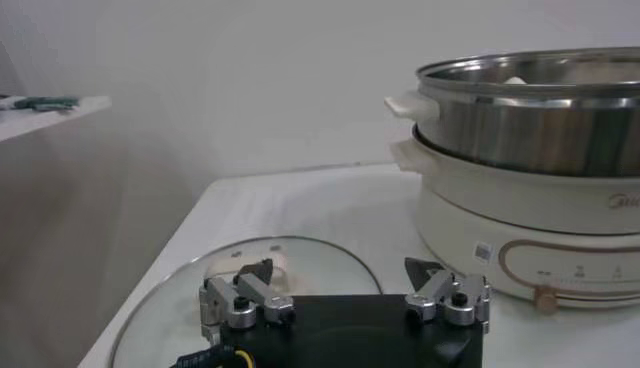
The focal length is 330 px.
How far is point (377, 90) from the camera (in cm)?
66.3
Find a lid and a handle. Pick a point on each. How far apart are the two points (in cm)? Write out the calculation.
Lid: pixel (318, 268), depth: about 41.2 cm
Handle: pixel (412, 106), depth: about 34.5 cm
Offset across the image: about 21.0 cm
Depth offset = 41.2 - 34.5 = 6.7 cm
Straight-line distance = sqrt(offset across the image^2 + depth offset^2) = sqrt(21.0^2 + 6.7^2) = 22.0 cm
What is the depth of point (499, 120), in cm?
27.9
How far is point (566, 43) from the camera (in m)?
0.621
